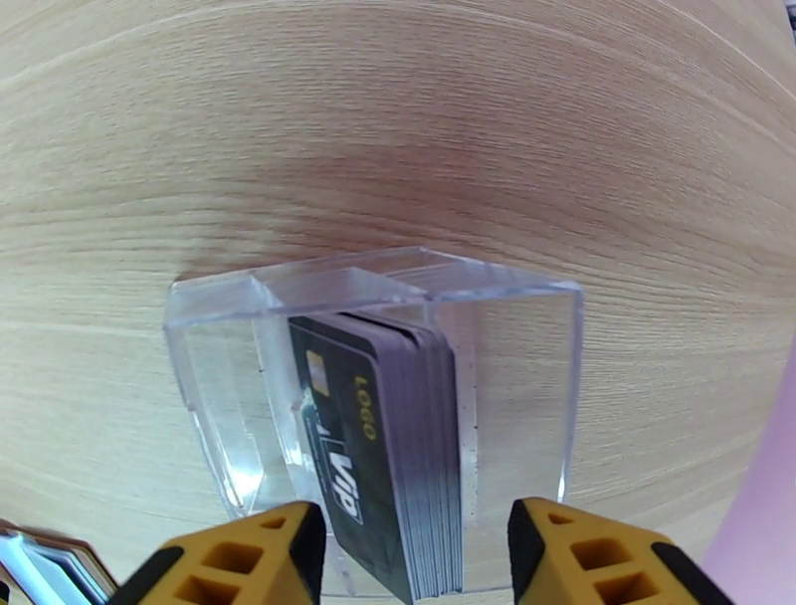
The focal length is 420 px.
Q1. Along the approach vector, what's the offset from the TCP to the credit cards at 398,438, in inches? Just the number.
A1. 0.3

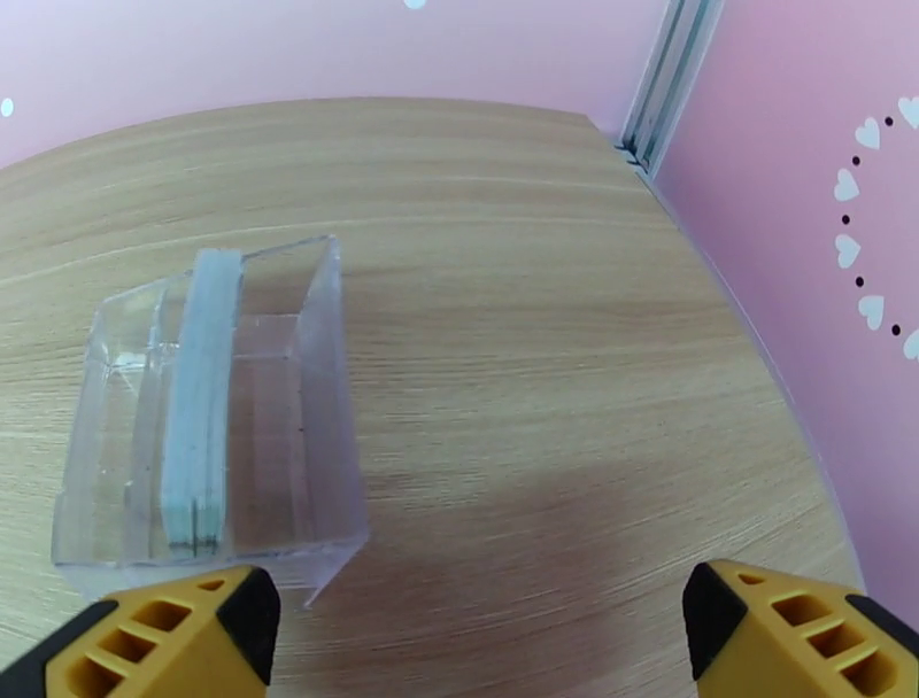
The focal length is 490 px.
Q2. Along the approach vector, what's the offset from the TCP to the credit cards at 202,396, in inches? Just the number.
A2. 1.3

